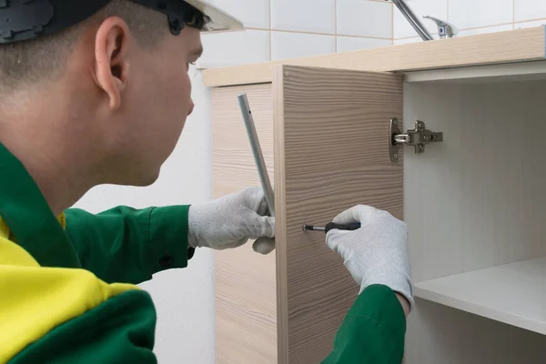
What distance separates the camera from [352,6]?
1.46m

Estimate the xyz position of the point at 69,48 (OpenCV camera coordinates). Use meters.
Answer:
(-0.16, -0.10, 0.45)

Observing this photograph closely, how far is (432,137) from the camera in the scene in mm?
802

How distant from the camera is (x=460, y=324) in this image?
91 centimetres

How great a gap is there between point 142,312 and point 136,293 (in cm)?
2

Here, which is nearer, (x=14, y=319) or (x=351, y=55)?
(x=14, y=319)

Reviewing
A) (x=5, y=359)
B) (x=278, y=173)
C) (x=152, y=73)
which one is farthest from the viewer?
(x=278, y=173)

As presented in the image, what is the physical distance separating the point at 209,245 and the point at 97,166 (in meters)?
0.34

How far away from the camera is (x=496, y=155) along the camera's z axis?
92 centimetres

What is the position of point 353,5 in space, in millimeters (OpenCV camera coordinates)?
(204, -449, 1461)

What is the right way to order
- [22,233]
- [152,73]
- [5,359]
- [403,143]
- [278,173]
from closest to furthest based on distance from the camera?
[5,359] → [22,233] → [152,73] → [278,173] → [403,143]

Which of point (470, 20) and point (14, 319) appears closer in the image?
point (14, 319)

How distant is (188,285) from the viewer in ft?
3.82

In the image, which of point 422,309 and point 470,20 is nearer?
point 422,309

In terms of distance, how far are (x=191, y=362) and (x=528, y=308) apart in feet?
2.23

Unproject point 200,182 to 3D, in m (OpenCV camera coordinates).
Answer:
(-0.15, 0.00, 1.16)

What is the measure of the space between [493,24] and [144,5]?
110 cm

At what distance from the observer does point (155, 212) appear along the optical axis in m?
0.80

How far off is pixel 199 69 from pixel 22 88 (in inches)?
28.4

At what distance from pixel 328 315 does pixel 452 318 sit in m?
0.27

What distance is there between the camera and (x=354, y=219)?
0.69 m

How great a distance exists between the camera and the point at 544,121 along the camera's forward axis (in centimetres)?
99

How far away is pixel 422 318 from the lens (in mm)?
846
